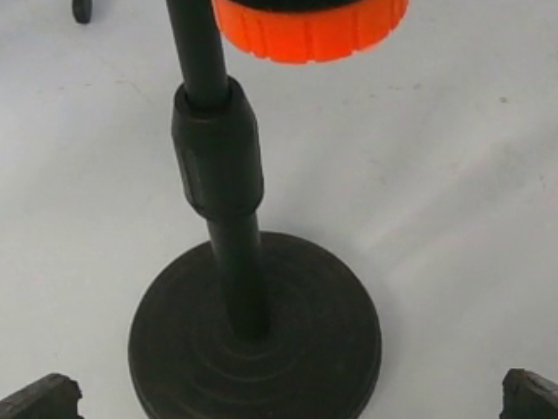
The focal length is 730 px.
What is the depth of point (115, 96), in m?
0.409
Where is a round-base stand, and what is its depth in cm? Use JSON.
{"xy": [247, 401], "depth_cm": 30.0}
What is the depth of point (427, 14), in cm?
43.3
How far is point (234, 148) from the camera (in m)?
0.202
